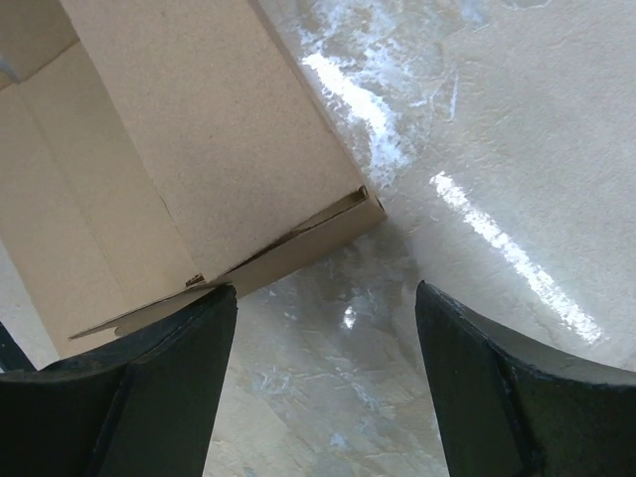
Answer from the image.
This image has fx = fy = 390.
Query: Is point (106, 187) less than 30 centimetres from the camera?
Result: yes
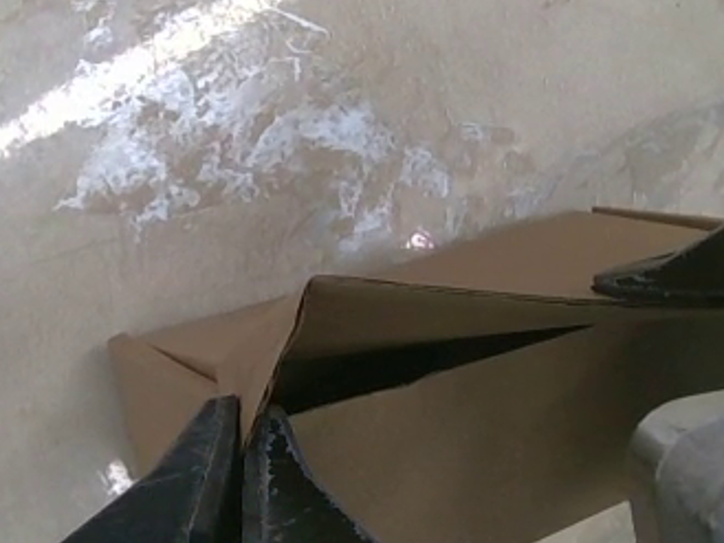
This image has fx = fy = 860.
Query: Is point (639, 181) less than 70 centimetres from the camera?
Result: yes
